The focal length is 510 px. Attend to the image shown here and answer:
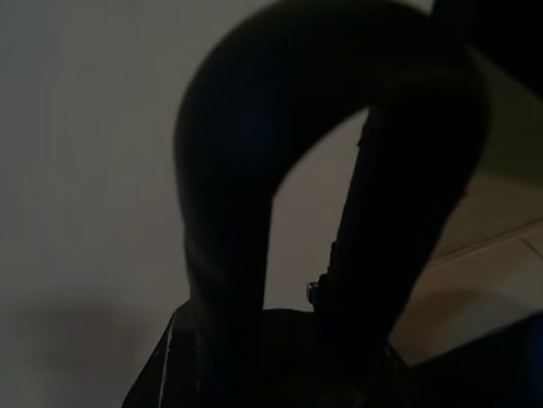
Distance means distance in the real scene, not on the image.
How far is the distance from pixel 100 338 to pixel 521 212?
0.774 meters

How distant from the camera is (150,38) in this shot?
0.262 meters

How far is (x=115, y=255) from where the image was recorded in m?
0.361

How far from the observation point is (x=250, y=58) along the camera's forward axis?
0.047 meters

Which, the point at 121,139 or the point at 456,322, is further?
the point at 456,322

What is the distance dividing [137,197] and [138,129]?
5.5cm

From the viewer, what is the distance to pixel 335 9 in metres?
0.052

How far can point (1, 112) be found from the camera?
0.255m

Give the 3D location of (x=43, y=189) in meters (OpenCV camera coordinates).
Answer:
(-0.142, -0.009, 0.299)

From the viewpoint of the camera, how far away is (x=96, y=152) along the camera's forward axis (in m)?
0.296

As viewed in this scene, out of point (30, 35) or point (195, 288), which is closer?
point (195, 288)

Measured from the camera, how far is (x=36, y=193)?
29.8 centimetres

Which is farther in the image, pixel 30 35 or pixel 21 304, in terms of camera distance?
pixel 21 304

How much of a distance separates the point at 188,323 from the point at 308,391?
0.079 ft

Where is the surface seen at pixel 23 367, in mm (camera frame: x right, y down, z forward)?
(-213, 140, 407)

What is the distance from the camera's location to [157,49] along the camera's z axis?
267 mm

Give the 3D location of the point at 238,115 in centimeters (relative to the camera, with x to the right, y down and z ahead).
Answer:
(-0.3, -0.8, 4.9)

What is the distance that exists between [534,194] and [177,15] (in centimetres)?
86.1

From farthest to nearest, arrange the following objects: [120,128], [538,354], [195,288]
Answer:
1. [538,354]
2. [120,128]
3. [195,288]

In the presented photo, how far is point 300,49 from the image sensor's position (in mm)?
45

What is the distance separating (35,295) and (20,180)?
0.111 m

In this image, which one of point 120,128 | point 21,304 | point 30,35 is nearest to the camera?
point 30,35

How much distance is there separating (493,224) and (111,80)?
0.799 metres
